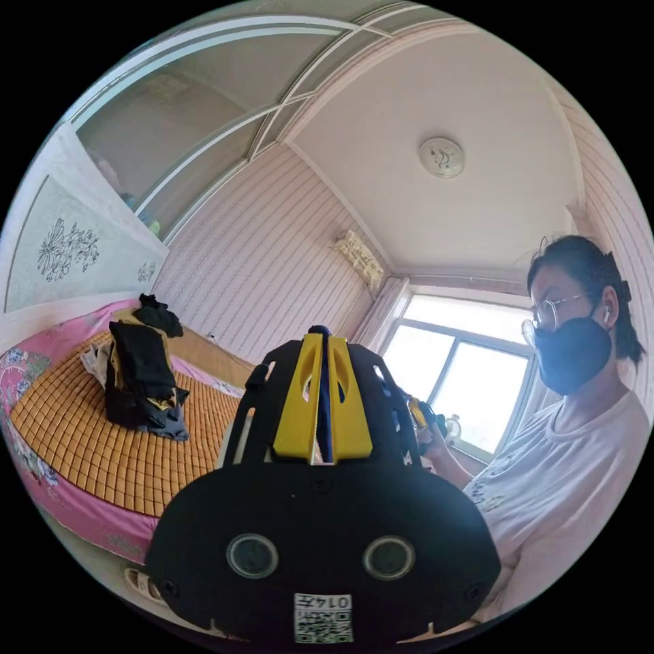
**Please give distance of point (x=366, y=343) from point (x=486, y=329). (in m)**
1.82

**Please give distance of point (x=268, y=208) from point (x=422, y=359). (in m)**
2.94

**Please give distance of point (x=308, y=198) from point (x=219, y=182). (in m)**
1.22

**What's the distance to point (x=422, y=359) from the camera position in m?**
2.61

